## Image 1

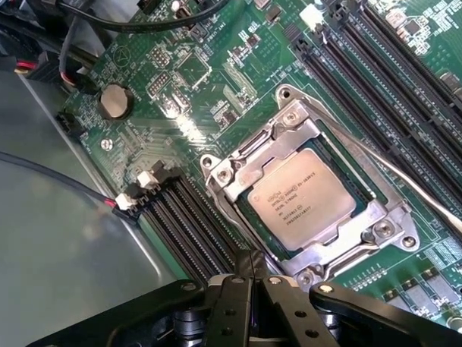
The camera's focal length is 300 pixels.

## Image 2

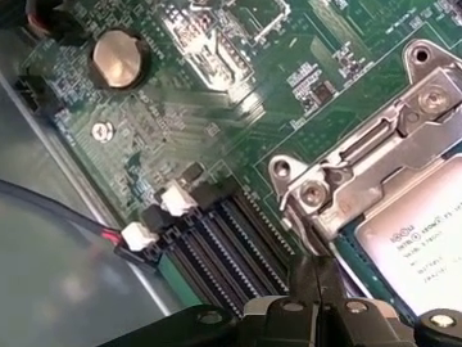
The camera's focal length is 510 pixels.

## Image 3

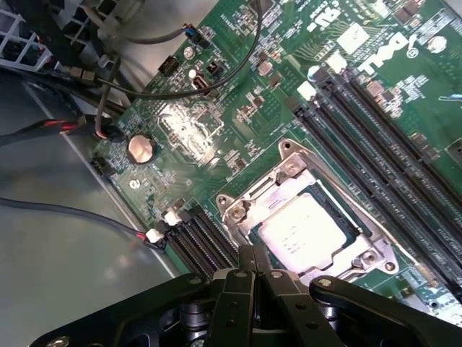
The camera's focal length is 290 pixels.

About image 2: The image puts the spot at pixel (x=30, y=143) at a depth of nineteen centimetres.
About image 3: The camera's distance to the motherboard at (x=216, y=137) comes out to nineteen centimetres.
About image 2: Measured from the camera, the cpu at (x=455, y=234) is fourteen centimetres away.
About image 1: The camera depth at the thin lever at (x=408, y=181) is thirteen centimetres.
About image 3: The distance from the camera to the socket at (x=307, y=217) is seventeen centimetres.
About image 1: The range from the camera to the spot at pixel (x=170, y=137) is eighteen centimetres.
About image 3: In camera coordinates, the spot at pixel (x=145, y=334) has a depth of eight centimetres.
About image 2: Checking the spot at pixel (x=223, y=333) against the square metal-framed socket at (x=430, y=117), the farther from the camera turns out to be the square metal-framed socket at (x=430, y=117).
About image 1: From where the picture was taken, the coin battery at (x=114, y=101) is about eighteen centimetres away.
